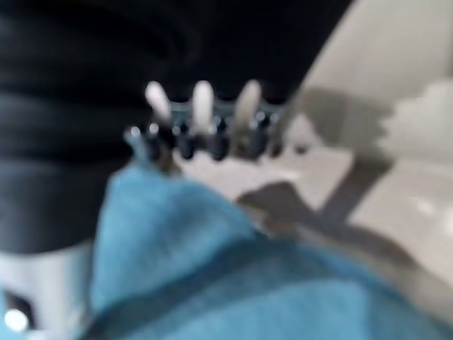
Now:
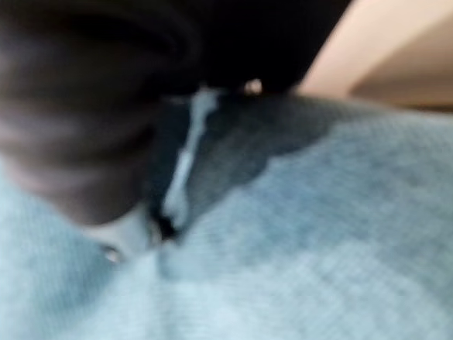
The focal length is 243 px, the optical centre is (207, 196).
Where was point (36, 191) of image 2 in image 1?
moved
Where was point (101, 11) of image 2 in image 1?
on the gripper
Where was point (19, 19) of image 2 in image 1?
on the gripper
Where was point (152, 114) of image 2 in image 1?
on the gripper
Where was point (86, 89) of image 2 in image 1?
on the gripper
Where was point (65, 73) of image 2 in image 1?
on the gripper
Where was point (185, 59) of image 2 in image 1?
on the gripper
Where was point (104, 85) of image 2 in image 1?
on the gripper
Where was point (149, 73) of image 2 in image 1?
on the gripper
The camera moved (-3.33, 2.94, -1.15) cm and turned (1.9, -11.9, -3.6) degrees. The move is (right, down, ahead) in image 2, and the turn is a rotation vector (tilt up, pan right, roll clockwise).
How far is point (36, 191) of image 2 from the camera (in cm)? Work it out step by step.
Same point in image 1: it moved, so can't triangulate
Depth by eye ≈ 6.8 cm
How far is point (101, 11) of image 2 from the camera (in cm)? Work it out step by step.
Same point in image 1: it moves with the camera, so can't triangulate
Depth by eye ≈ 4.2 cm
